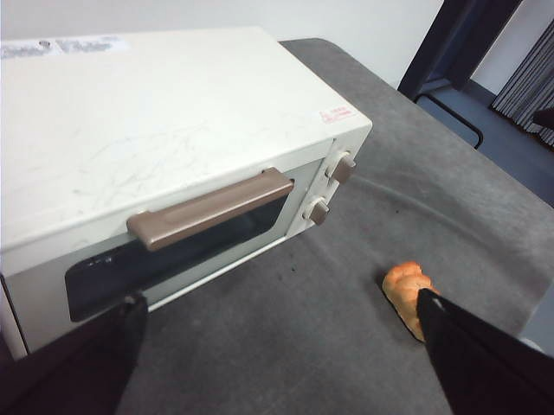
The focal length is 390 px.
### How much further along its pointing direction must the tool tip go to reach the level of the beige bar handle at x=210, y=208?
16.2 centimeters

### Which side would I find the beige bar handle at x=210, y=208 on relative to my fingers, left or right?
Left

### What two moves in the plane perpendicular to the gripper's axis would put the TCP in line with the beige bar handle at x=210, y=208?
Left by 5.4 centimeters, then down by 2.9 centimeters

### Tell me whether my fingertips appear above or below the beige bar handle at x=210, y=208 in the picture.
Below

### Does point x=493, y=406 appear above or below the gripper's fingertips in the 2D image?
Below

